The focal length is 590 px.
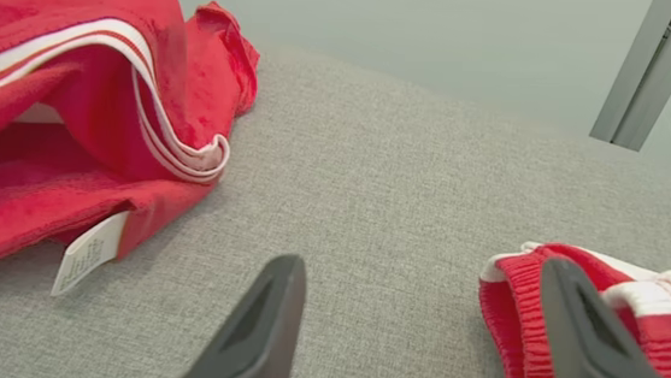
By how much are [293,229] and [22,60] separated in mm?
128

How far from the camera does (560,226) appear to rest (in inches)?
12.98

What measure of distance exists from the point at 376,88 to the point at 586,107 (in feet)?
1.449

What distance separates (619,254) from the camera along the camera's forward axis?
0.316 metres

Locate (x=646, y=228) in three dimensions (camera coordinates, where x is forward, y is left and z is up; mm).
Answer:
(350, -195, -24)

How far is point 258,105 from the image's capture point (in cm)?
39.5

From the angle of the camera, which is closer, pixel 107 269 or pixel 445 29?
pixel 107 269

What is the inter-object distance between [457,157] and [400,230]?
0.333 feet

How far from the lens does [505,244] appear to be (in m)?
0.306

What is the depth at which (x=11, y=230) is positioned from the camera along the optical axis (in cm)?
23.0

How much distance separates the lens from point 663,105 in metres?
0.755

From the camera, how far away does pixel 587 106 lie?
2.552ft

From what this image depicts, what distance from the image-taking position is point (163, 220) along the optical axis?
0.263 m

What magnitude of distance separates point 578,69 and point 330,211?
58.2cm

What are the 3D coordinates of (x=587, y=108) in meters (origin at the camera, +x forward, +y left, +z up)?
(0.779, -0.341, 0.110)

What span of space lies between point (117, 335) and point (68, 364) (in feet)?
0.063

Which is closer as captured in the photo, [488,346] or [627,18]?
[488,346]

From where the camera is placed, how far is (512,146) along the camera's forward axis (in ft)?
1.364

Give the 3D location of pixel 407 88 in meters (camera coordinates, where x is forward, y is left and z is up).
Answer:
(0.480, -0.059, 0.081)

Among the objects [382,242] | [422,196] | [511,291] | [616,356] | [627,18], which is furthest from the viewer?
[627,18]

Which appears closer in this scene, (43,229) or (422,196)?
(43,229)

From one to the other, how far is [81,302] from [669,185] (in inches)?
15.66

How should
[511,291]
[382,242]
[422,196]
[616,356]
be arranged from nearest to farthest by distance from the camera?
1. [616,356]
2. [511,291]
3. [382,242]
4. [422,196]
